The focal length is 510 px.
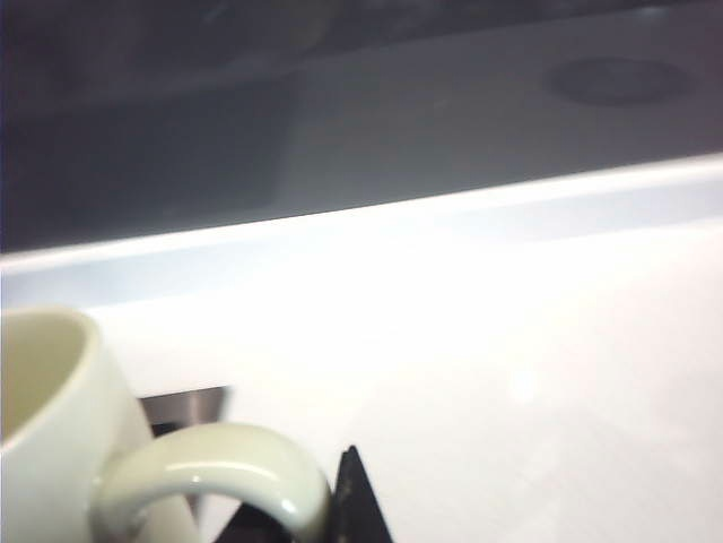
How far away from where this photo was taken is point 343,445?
299 mm

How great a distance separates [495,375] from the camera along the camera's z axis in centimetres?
32.4

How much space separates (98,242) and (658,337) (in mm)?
421

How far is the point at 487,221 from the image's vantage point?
39.1 centimetres

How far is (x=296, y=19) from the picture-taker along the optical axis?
1.087ft

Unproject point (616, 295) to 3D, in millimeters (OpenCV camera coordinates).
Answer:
(177, 18, 368)

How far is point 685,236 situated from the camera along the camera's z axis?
0.406 meters

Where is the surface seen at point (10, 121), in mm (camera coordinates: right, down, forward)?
(-251, -104, 362)

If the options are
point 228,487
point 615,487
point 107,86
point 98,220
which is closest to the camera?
point 228,487

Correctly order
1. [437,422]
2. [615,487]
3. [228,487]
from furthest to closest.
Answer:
[437,422], [615,487], [228,487]

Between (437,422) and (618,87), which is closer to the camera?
(437,422)

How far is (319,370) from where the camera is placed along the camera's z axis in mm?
350

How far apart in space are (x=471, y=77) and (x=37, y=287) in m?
0.376

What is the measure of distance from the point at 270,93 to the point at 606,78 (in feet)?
0.761

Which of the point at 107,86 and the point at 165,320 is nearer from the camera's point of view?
the point at 107,86

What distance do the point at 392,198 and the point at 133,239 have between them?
0.212 m

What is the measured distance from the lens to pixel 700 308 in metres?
0.346

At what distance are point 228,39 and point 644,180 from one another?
31.2 cm

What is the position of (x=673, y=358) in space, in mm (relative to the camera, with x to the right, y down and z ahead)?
(187, 54, 316)

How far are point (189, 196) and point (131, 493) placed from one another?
0.347 meters

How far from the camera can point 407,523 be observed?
0.256 metres

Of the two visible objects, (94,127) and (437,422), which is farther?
(94,127)

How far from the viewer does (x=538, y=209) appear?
0.388 meters
